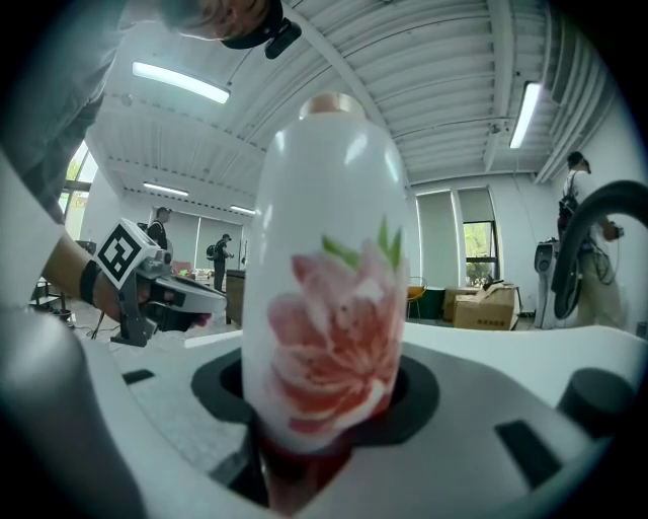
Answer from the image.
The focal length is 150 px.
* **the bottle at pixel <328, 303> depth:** 0.05 m
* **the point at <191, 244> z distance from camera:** 4.41 m
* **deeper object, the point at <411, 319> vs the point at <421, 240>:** the point at <421, 240>
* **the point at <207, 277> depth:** 4.62 m
